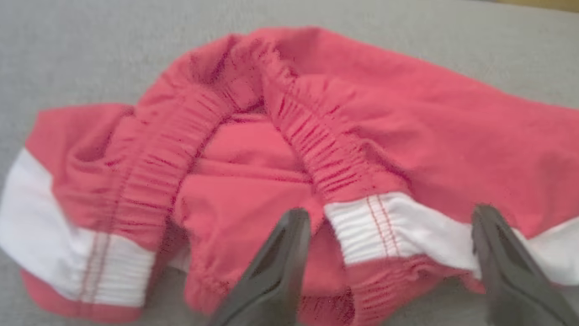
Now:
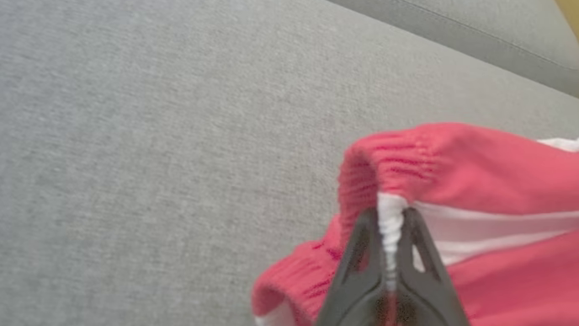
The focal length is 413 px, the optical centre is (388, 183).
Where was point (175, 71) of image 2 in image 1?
[27, 64]
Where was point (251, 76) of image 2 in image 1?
[106, 51]
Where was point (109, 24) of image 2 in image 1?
out of view
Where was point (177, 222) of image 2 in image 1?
hidden
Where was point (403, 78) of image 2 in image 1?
[270, 18]
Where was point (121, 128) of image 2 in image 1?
out of view
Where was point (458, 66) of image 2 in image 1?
out of view
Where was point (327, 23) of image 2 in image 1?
out of view
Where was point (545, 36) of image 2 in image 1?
out of view
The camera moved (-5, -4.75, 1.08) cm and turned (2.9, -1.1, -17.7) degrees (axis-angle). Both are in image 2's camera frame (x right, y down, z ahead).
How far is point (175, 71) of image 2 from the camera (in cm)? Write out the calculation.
Match in image 1: (27, 64)
Lens distortion: too large to triangulate
Estimated depth ≈ 20.0 cm
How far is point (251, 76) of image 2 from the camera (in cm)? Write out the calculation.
Match in image 1: (106, 51)
Lens distortion: too large to triangulate
Estimated depth ≈ 21.9 cm
